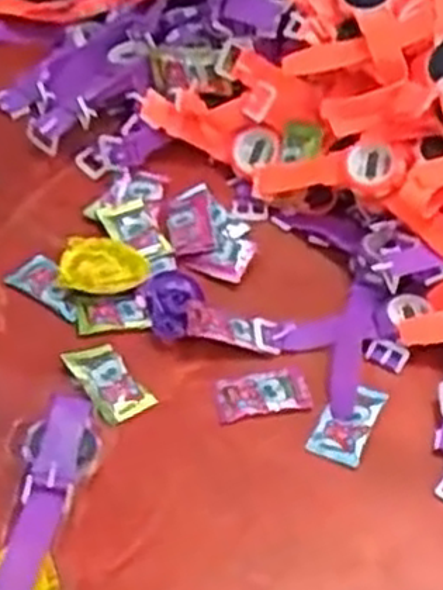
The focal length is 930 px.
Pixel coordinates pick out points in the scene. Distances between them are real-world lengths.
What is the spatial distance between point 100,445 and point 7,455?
4.7 cm

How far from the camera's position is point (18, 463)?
495 mm

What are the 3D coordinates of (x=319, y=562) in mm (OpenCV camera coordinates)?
(50, 137, 464)

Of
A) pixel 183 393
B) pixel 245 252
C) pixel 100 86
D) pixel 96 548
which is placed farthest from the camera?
pixel 100 86

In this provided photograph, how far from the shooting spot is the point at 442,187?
54.7 centimetres

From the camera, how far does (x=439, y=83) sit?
1.818 ft

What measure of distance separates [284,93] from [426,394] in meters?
0.23

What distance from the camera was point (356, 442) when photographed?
20.22 inches

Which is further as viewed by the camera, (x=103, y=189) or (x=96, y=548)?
(x=103, y=189)

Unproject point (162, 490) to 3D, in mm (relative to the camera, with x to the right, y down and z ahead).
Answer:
(-32, 105, 499)

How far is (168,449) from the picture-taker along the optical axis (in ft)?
1.69

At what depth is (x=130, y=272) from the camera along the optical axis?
58.2cm

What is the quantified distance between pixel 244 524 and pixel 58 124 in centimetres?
32.6

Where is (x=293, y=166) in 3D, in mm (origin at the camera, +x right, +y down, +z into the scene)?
(48, -82, 623)

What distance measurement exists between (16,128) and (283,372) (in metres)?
0.28

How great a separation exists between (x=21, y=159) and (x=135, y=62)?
10.2 centimetres

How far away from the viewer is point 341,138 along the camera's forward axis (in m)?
0.60

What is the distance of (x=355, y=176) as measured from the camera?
0.59 metres

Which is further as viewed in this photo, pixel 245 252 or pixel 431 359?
pixel 245 252

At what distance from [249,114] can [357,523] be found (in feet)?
0.99

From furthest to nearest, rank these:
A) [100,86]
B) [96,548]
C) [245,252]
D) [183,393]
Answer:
1. [100,86]
2. [245,252]
3. [183,393]
4. [96,548]

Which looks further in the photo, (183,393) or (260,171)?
(260,171)

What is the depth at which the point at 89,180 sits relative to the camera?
2.164 feet
